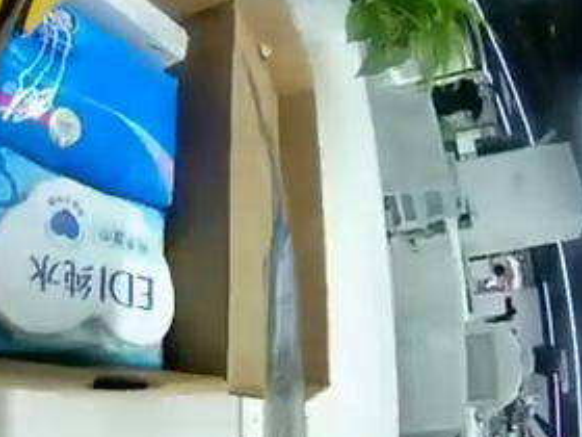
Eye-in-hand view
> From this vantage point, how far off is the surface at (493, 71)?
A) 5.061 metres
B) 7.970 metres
A
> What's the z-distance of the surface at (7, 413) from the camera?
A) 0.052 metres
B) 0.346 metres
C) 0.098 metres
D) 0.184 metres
D
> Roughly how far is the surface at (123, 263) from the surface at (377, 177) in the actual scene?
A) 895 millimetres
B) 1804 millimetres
A
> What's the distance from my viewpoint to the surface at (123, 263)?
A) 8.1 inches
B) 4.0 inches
A
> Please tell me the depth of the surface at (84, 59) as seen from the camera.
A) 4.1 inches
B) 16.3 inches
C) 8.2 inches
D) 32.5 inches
C
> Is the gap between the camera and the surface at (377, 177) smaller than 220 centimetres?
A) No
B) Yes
B
